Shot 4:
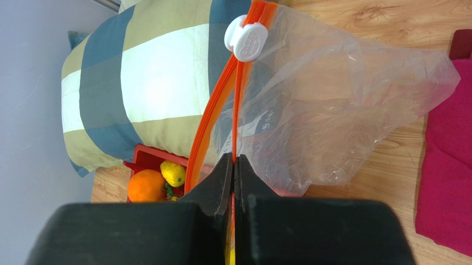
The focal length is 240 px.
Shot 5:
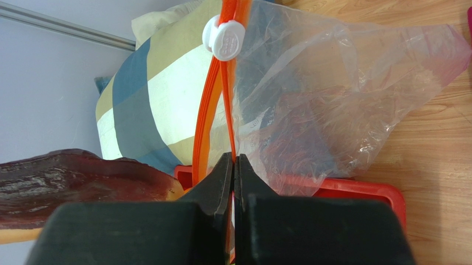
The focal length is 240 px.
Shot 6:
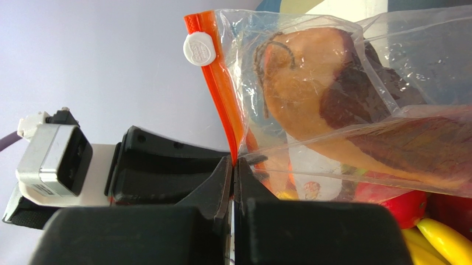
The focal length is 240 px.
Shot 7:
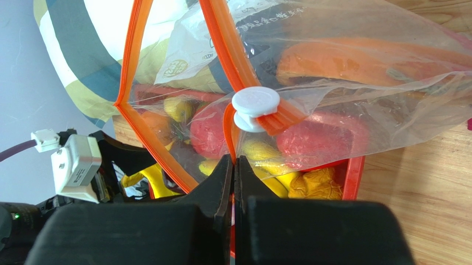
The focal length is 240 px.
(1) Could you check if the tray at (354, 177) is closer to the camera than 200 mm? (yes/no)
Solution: No.
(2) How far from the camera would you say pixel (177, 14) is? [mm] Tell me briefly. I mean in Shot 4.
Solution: About 382 mm.
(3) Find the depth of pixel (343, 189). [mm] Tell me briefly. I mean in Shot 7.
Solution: Somewhere near 264 mm.
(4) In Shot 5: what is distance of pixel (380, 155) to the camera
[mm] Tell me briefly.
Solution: 349 mm.
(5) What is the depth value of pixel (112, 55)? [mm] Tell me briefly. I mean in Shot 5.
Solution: Maybe 830 mm.
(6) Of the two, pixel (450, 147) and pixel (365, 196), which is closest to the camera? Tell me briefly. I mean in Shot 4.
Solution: Pixel (450, 147) is closer.
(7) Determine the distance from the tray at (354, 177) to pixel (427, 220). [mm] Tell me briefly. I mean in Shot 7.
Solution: Approximately 129 mm.
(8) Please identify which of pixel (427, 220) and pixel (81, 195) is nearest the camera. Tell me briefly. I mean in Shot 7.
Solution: Pretty sure it's pixel (81, 195).
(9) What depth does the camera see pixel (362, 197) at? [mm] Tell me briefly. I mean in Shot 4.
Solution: Looks like 342 mm.
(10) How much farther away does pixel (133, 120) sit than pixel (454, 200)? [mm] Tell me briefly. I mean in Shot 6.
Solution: 472 mm.
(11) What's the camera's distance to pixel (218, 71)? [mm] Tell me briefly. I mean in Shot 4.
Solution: It's about 351 mm away.
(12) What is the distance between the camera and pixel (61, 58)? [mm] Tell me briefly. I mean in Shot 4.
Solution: It's 716 mm away.
